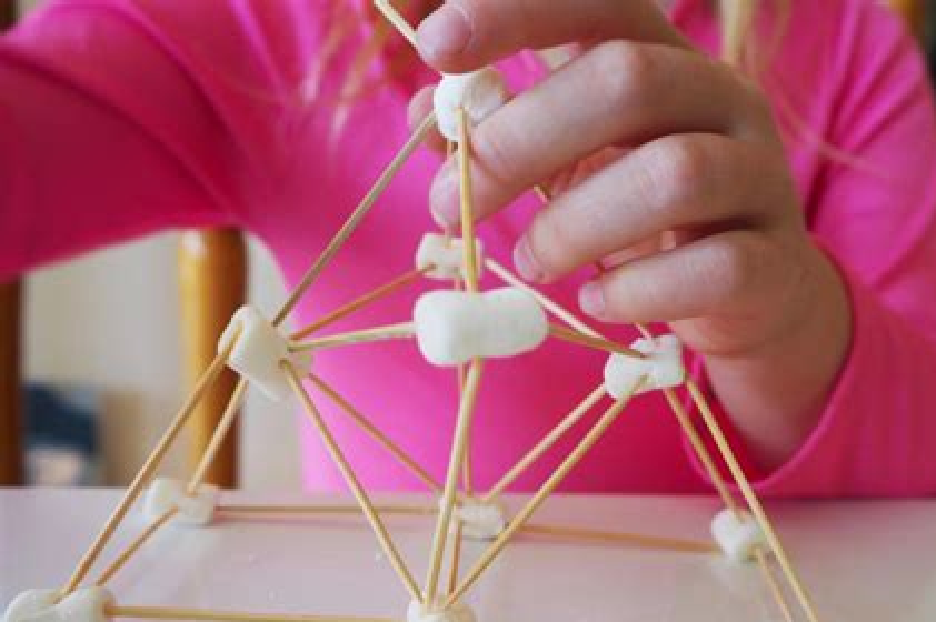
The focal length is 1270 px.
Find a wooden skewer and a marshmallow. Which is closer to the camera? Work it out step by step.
Wooden skewer: pixel (256, 618), depth ≈ 22.9 cm
Marshmallow: pixel (476, 325), depth ≈ 20.0 cm
Depths: 20.0 < 22.9
Answer: marshmallow
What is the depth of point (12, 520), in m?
0.269
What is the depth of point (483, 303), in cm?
20.2
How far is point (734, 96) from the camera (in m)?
0.243
